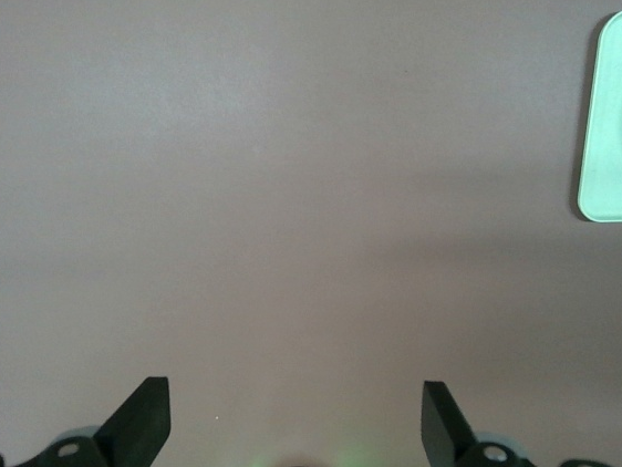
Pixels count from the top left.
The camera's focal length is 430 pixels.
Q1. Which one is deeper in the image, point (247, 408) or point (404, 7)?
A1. point (247, 408)

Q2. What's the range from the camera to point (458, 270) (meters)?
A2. 0.611

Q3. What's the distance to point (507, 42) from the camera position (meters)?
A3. 0.537

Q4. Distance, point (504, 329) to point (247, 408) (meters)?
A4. 0.419

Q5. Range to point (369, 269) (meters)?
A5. 0.618

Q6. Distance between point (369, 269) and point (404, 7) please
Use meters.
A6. 0.346

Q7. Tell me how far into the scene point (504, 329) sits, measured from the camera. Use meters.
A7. 0.628

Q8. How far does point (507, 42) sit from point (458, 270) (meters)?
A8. 0.307

